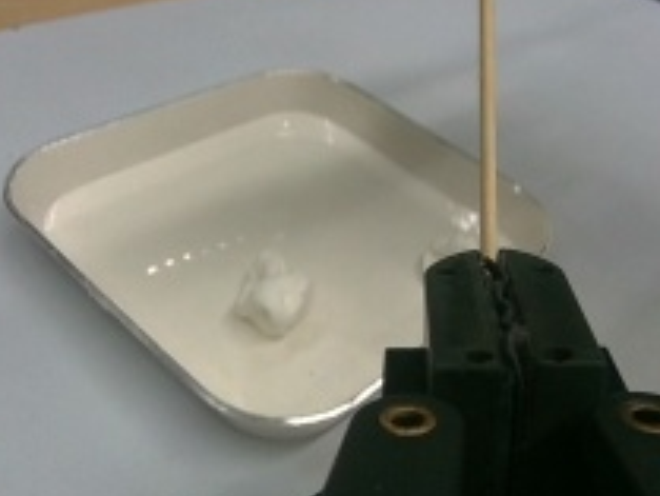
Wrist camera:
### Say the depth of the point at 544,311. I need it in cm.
8.3 centimeters

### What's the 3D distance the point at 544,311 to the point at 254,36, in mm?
326 millimeters

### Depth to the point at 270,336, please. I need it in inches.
8.8 inches

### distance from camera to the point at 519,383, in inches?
3.0 inches

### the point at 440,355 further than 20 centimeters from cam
no

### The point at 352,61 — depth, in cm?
37.1 centimeters

